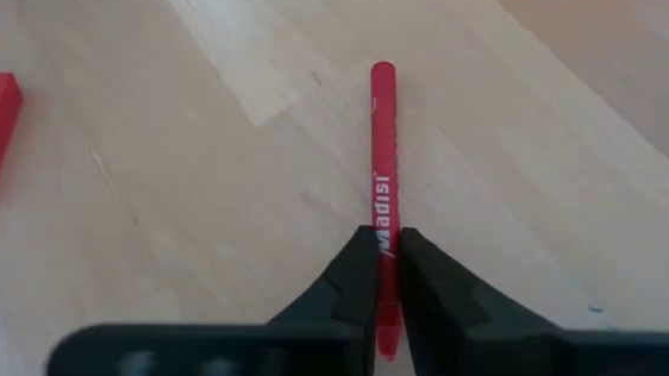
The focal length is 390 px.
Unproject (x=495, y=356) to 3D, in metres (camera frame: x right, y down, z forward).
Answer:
(0.020, 0.021, 0.047)

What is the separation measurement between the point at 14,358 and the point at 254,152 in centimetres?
7.3

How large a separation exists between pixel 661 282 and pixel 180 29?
0.14 metres

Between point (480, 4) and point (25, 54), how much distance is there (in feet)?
0.44

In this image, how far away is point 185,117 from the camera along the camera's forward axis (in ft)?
0.35

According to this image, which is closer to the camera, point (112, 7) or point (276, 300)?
point (276, 300)

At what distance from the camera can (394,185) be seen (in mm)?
93

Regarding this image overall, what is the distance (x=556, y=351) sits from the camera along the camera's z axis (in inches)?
1.39

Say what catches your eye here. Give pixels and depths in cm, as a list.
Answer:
- red pencil [381,152]: 9.5 cm

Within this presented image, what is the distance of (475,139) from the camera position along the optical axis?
9.8cm

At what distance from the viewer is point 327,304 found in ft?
0.22

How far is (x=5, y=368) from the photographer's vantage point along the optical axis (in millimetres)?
92

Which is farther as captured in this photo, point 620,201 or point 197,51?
point 197,51

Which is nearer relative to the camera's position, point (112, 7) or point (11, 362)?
point (11, 362)

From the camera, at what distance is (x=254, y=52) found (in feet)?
0.36

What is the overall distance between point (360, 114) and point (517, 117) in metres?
0.04

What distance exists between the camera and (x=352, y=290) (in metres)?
0.07

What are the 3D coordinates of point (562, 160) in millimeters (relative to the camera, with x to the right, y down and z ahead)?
(58, -7, 95)
